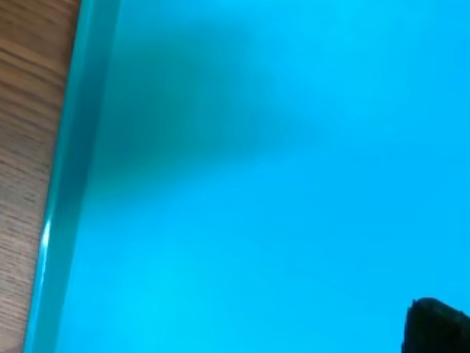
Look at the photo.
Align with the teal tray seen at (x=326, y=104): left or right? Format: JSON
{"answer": "right"}
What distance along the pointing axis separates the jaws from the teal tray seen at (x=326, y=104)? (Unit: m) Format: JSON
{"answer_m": 0.147}
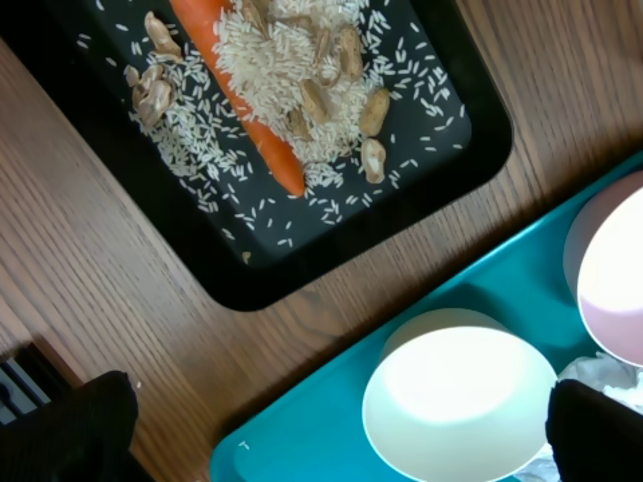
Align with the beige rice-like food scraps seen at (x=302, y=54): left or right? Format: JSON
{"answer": "left"}
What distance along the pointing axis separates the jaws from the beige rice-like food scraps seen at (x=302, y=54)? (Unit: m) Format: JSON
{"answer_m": 0.167}
